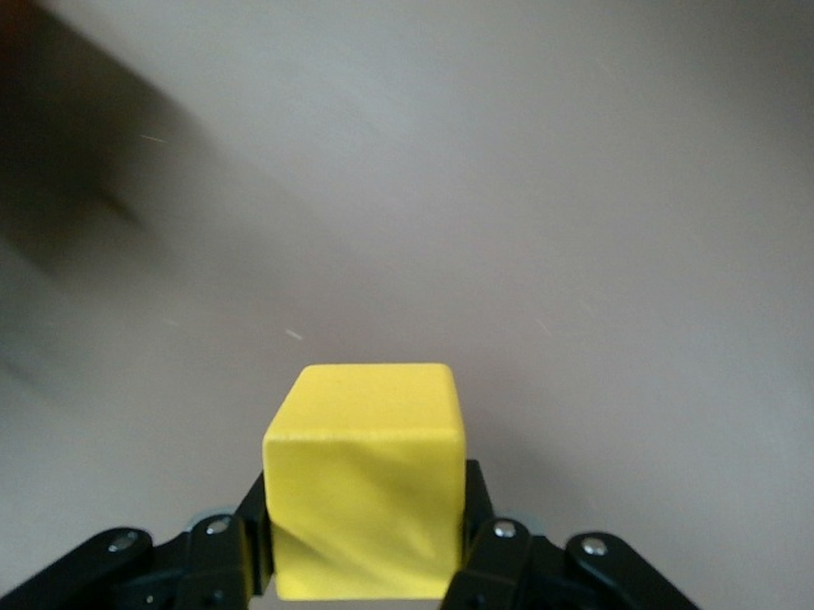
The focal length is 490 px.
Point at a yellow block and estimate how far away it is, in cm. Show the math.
Position in the image: (365, 445)
Opposite edges: (266, 482), (463, 480)
Size in the image = √((463 - 266)² + (482 - 480)²) = 197 px
Actual size ≈ 5.1 cm
Distance from the camera = focal length · actual size / size in the image = 490 · 5.1 / 197 = 12.7 cm
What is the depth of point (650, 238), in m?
0.360
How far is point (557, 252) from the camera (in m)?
0.366
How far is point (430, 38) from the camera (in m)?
0.360
